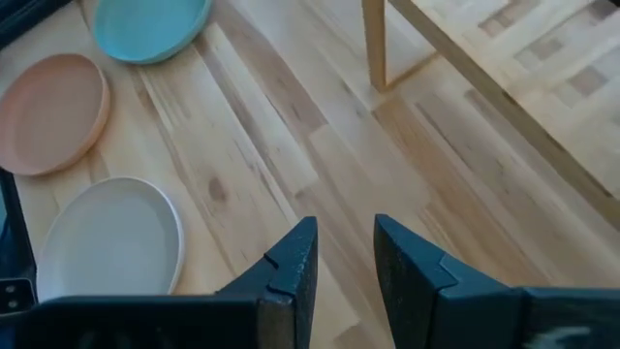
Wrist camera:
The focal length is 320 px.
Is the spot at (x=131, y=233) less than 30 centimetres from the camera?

No.

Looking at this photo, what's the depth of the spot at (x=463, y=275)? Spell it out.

Six centimetres.

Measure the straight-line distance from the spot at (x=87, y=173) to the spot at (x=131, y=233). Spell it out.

Twelve centimetres.

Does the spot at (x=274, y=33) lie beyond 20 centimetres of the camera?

Yes.

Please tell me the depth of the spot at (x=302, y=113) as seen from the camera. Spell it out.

Thirty-seven centimetres.

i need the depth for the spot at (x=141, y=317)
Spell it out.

Three centimetres.

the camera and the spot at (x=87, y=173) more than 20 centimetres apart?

Yes.

